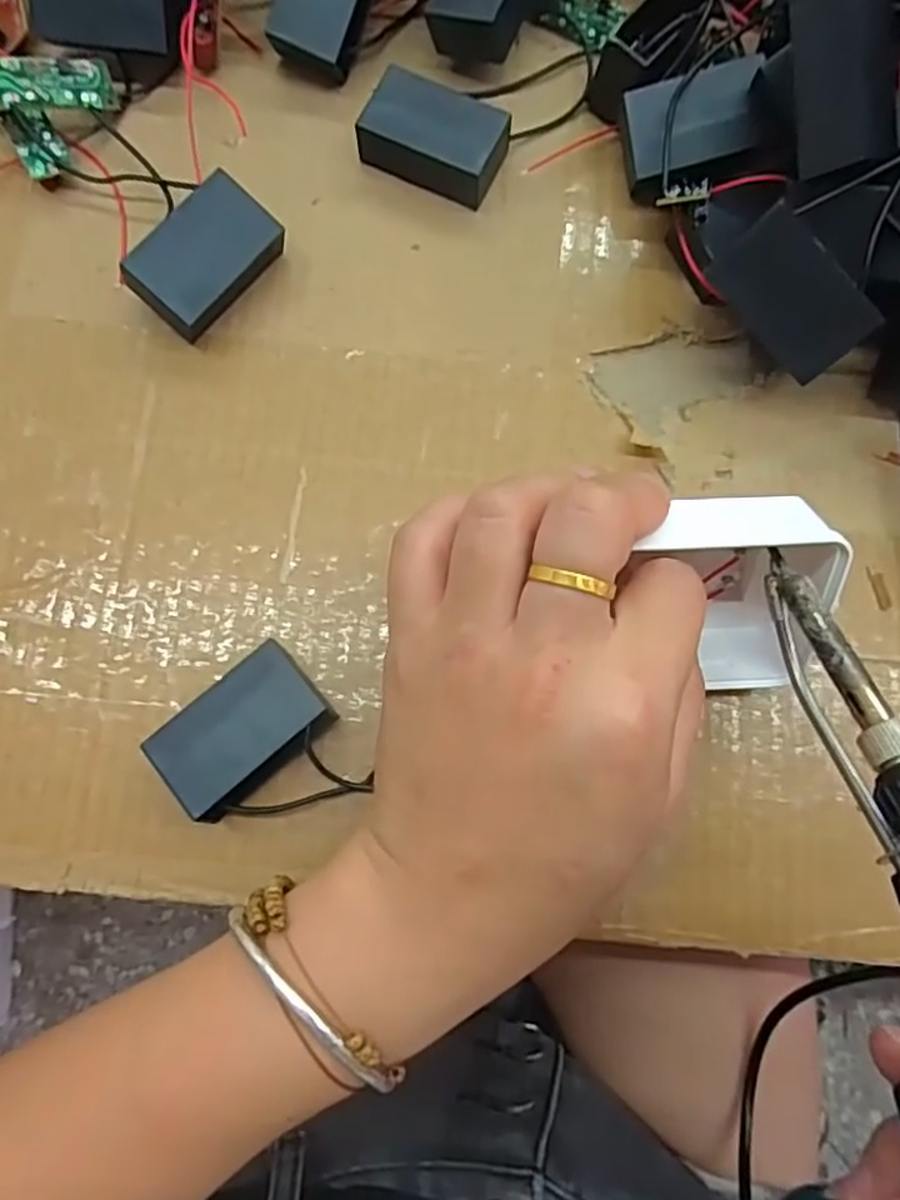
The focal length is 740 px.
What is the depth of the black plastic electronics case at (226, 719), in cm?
21.8
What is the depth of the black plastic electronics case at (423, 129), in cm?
26.7
